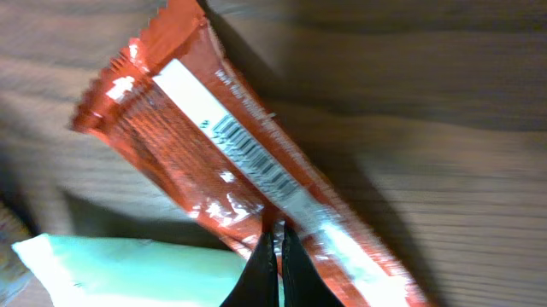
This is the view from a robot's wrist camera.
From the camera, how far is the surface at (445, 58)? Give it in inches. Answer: 3.3 in.
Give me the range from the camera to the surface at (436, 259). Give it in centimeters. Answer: 11.3 cm.
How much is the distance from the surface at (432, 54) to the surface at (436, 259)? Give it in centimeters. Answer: 8.2 cm.
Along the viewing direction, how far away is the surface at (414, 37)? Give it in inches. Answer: 3.3 in.
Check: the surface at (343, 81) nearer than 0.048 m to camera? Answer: Nope.
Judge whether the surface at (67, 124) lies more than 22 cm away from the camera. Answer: Nope.
